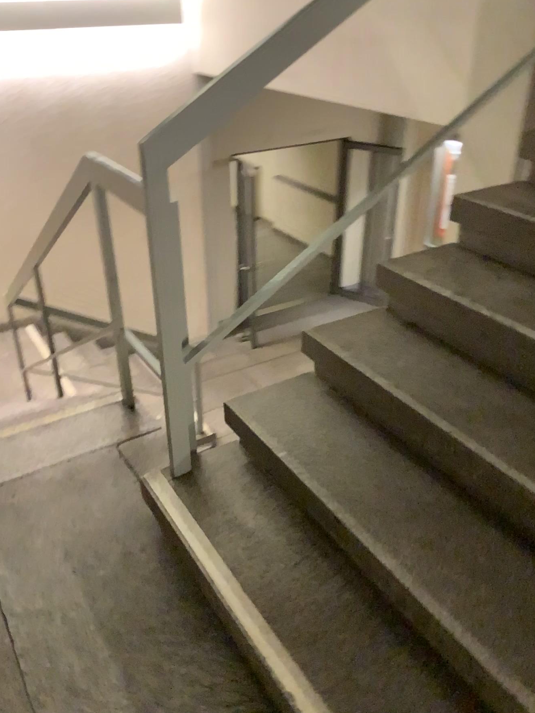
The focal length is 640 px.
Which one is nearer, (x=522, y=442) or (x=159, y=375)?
(x=522, y=442)

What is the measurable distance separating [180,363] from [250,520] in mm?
464

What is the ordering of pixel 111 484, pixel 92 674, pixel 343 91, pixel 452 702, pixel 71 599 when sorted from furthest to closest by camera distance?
pixel 343 91 > pixel 111 484 > pixel 71 599 > pixel 92 674 > pixel 452 702

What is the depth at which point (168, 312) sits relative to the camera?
67.4 inches

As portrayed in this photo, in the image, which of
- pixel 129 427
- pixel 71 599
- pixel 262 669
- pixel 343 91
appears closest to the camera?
pixel 262 669

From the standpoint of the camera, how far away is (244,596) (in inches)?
58.4

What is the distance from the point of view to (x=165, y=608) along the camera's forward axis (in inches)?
64.8

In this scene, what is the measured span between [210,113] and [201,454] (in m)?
1.02

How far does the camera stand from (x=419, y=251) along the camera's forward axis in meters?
2.07

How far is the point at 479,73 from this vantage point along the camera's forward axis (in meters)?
3.23

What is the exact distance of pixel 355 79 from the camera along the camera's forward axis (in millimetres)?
4276

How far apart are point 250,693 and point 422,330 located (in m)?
1.10

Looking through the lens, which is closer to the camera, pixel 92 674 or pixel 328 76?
pixel 92 674

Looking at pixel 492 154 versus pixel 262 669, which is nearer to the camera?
pixel 262 669

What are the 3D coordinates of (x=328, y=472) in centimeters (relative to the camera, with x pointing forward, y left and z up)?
(163, -16, -30)

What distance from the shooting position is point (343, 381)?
6.17 ft

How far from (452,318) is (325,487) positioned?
610 millimetres

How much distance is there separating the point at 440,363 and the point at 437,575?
2.08 ft

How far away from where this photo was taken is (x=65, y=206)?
217cm

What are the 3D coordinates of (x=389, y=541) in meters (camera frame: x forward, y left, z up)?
(1.42, -0.27, -0.41)

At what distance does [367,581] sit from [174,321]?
2.69 ft

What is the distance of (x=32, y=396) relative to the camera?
300cm

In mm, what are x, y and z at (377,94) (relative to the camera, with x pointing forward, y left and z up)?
(4169, -716, 1709)
